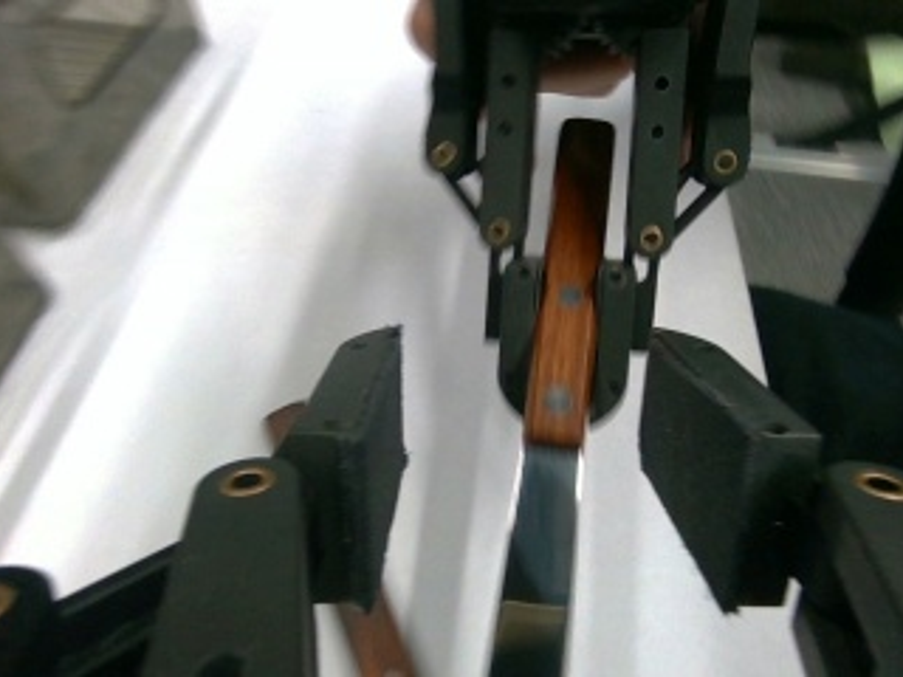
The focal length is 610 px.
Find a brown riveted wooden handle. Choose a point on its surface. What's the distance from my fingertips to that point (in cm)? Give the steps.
Where the fingertips would meet: pixel (523, 378), depth ≈ 11.4 cm
Brown riveted wooden handle: pixel (560, 368), depth ≈ 13.9 cm
Forward = object depth − fingertip depth = 13.9 − 11.4 = 2.5 cm
Right of the fingertips ≈ 1.0 cm
Down from the fingertips ≈ -0.1 cm
Total distance = √(forward² + right² + down²) = √(2.5² + 1.0² + (-0.1)²) = 2.7 cm
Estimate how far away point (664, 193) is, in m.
0.139
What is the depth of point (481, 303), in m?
0.231
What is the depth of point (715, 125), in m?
0.136
